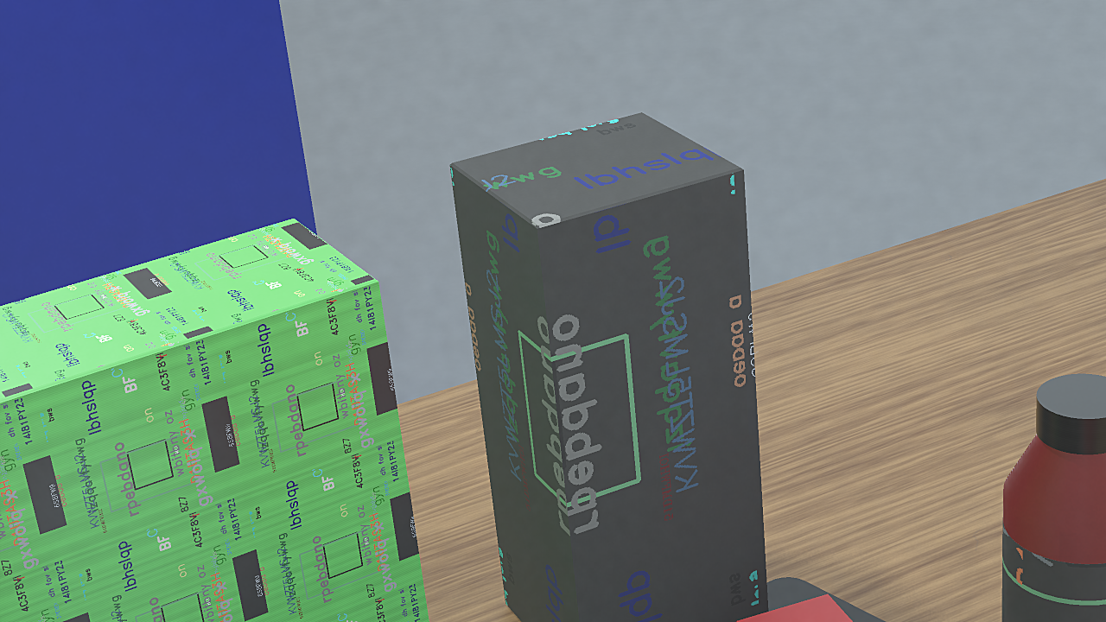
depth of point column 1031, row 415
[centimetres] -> 84.1
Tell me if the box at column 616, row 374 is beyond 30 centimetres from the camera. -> yes
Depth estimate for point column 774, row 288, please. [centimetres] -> 97.8
